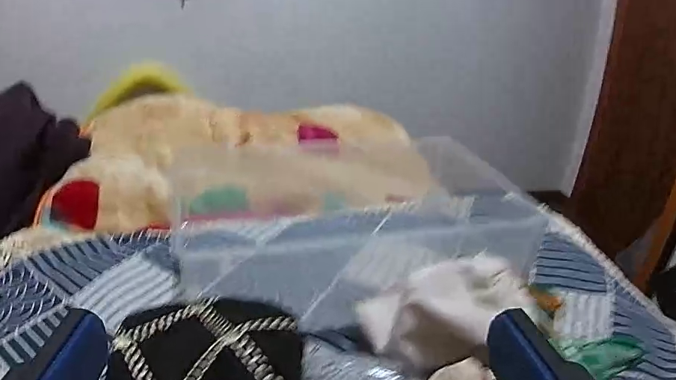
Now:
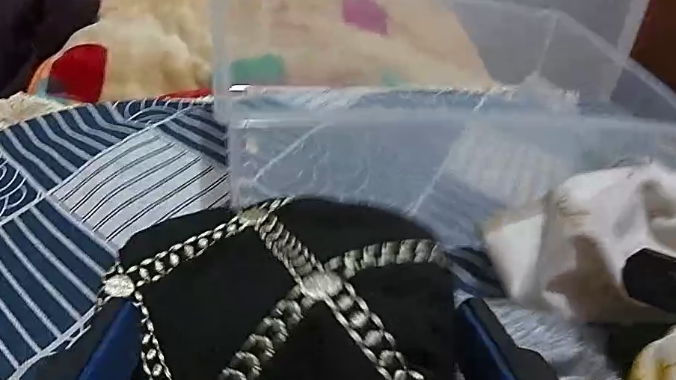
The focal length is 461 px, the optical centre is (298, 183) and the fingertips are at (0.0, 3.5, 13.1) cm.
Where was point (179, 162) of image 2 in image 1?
[159, 278]
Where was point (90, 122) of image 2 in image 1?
[95, 249]
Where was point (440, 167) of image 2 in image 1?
[340, 272]
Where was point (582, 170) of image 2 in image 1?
[435, 263]
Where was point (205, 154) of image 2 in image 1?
[175, 272]
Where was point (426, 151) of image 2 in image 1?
[330, 262]
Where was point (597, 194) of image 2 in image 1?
[424, 277]
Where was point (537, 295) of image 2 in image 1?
[394, 348]
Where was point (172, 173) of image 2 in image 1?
[154, 286]
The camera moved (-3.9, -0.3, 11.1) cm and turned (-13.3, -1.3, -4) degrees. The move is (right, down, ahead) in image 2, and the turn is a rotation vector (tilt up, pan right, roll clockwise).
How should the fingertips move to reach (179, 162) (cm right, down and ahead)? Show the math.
Same point in image 1: (159, 278)
Lens distortion: too large to triangulate
Depth ≈ 23.0 cm
Right of the camera ≈ -6.1 cm
Down from the camera ≈ -1.1 cm
From the fingertips = (right, down, depth) - fingertips = (-6.1, -1.1, 23.0) - (0.0, 3.5, 13.1) = (-6.1, -4.6, 9.9) cm
Between the fingers? no
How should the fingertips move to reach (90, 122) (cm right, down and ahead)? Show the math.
Same point in image 1: (95, 249)
Lens distortion: too large to triangulate
Depth ≈ 25.5 cm
Right of the camera ≈ -12.4 cm
Down from the camera ≈ -3.7 cm
From the fingertips = (right, down, depth) - fingertips = (-12.4, -3.7, 25.5) - (0.0, 3.5, 13.1) = (-12.4, -7.2, 12.4) cm
Between the fingers? no
